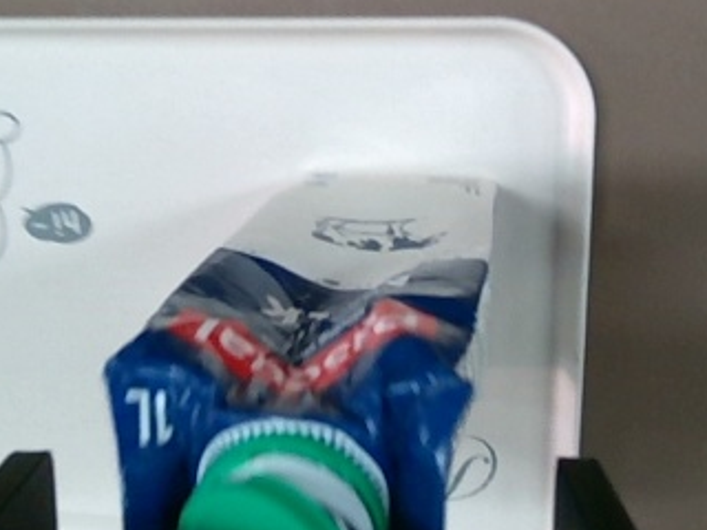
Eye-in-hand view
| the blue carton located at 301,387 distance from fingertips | 2 inches |
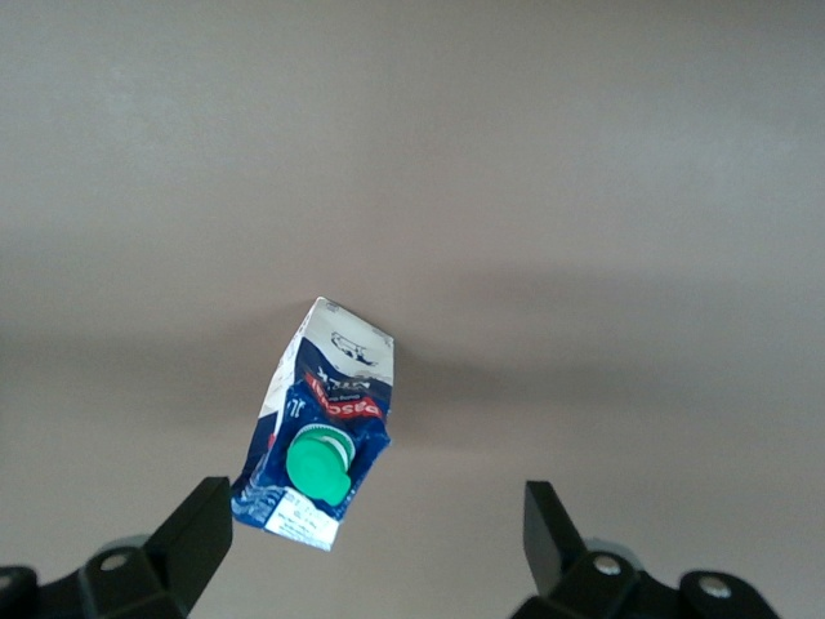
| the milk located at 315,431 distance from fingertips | 4 inches |
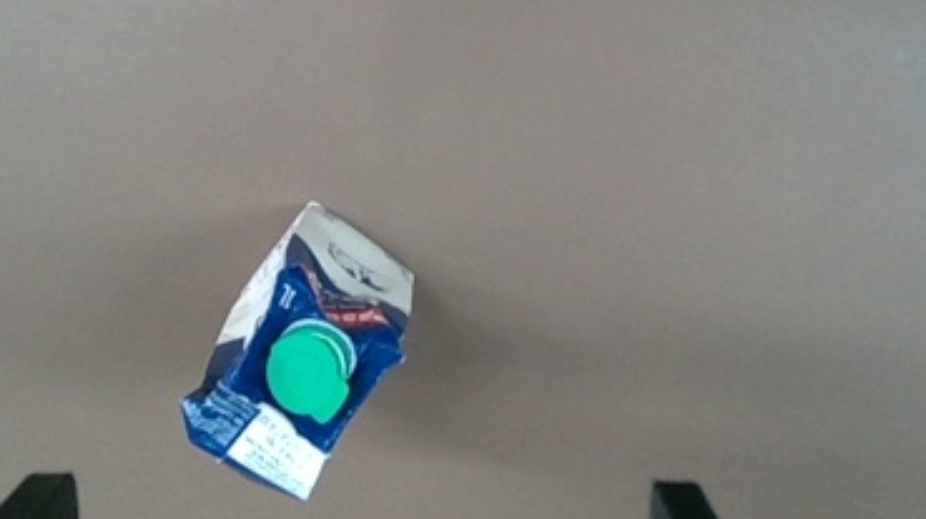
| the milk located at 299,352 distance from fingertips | 8 inches |
